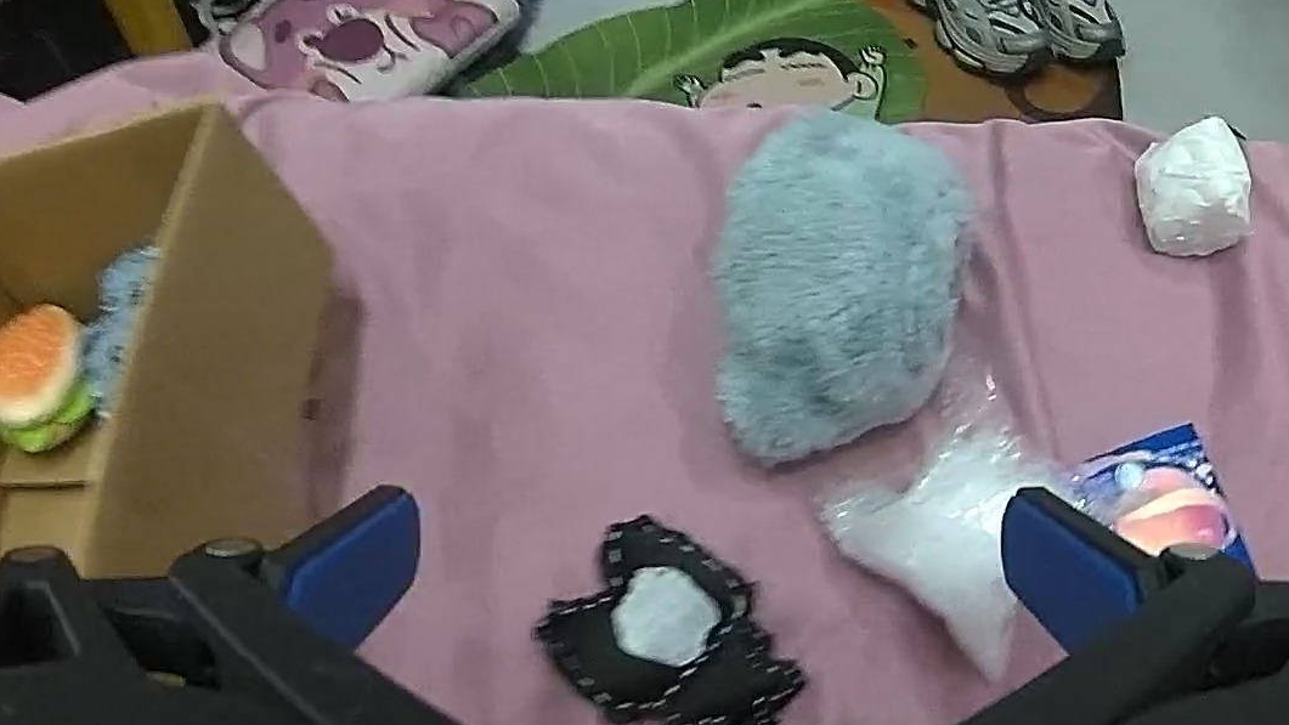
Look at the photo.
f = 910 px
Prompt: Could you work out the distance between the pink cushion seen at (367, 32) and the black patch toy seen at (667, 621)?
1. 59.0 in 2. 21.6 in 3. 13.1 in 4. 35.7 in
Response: 4

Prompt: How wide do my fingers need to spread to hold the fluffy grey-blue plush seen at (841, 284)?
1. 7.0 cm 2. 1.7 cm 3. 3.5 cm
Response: 1

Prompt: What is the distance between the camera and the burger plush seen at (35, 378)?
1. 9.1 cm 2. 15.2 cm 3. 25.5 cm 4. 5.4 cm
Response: 3

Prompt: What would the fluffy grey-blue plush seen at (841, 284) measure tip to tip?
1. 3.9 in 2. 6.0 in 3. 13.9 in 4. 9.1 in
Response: 1

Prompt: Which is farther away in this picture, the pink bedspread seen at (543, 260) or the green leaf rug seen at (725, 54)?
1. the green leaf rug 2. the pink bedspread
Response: 1

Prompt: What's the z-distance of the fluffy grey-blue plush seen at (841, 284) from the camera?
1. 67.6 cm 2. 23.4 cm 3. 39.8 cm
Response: 2

